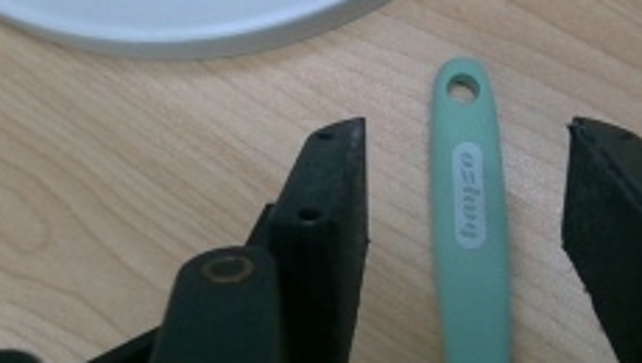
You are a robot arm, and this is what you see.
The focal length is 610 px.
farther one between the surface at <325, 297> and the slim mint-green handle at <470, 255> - The slim mint-green handle at <470, 255>
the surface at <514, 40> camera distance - 14.9 centimeters
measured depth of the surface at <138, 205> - 16.1 centimeters
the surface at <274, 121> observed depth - 15.8 centimeters
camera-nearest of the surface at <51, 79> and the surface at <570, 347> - The surface at <570, 347>
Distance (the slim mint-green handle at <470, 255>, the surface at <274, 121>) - 6.0 centimeters
